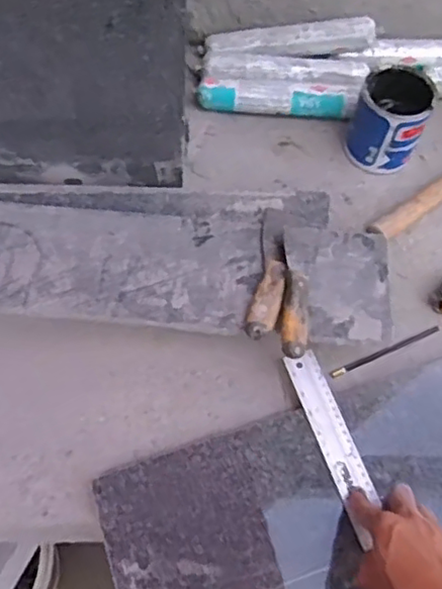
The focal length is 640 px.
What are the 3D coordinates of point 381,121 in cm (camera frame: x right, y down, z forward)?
(22.4, -24.2, 90.2)

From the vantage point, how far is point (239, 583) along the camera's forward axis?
0.694 m

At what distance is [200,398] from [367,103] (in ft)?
1.523

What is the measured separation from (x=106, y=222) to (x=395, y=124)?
0.419m

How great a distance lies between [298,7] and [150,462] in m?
0.744

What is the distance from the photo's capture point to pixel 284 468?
754 millimetres

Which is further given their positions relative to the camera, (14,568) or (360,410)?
(14,568)

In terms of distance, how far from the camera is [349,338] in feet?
2.527

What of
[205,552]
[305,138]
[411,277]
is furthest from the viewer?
[305,138]

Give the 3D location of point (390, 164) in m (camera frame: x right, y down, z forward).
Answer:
(0.253, -0.195, 0.965)

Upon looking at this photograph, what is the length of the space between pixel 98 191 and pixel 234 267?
22.1 cm

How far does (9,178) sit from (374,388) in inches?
22.23

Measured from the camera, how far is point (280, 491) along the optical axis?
742mm

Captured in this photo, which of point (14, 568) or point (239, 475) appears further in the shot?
point (14, 568)

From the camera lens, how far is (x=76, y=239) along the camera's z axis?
80.7cm

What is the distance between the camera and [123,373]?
81.9cm

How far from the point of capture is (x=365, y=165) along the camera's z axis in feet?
3.214

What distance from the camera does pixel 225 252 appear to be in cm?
81.4

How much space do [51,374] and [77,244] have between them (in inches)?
6.72

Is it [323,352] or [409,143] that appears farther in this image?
[409,143]

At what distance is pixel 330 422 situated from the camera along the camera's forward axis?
2.553 ft

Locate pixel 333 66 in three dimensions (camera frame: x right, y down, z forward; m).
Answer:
(0.181, -0.370, 1.038)

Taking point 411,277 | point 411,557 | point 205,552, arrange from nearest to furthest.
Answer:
point 411,557 < point 205,552 < point 411,277
